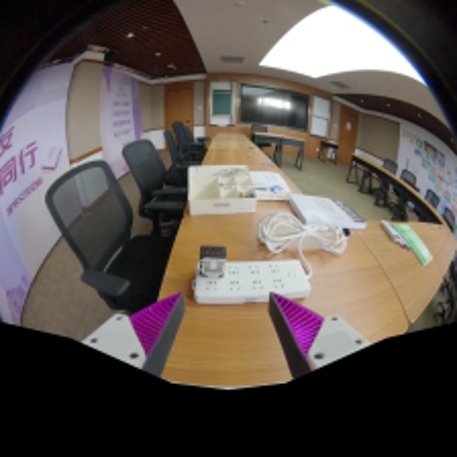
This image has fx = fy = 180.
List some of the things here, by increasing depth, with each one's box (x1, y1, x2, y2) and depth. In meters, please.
1. white power strip: [194, 259, 310, 304]; 0.320 m
2. coiled white cable: [257, 212, 347, 280]; 0.495 m
3. black mesh office chair: [45, 161, 173, 314]; 0.611 m
4. white storage box: [188, 165, 257, 216]; 0.615 m
5. black mesh office chair: [122, 139, 188, 235]; 0.895 m
6. black mesh office chair: [163, 131, 202, 188]; 1.618 m
7. black mesh office chair: [171, 120, 206, 161]; 2.301 m
8. purple and white banner: [100, 67, 143, 177]; 2.636 m
9. black mesh office chair: [184, 124, 210, 151]; 2.681 m
10. black mesh office chair: [251, 122, 273, 149]; 4.208 m
11. wooden door: [165, 82, 194, 135]; 4.244 m
12. large black display screen: [241, 86, 308, 131]; 4.439 m
13. wooden door: [337, 104, 359, 163]; 4.515 m

